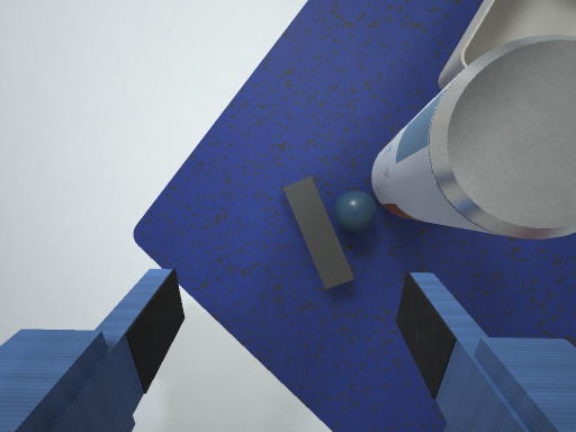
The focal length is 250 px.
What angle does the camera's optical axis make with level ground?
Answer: 81 deg
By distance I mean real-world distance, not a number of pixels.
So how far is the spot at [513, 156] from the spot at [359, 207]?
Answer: 10.0 cm
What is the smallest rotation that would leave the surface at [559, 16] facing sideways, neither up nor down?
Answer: 90 deg
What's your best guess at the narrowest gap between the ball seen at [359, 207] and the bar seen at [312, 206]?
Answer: 0.4 cm
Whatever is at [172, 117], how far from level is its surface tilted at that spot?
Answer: 0 deg
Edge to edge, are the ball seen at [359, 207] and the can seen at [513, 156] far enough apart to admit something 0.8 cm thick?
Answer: No
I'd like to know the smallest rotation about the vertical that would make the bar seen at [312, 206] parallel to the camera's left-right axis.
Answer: 67 deg
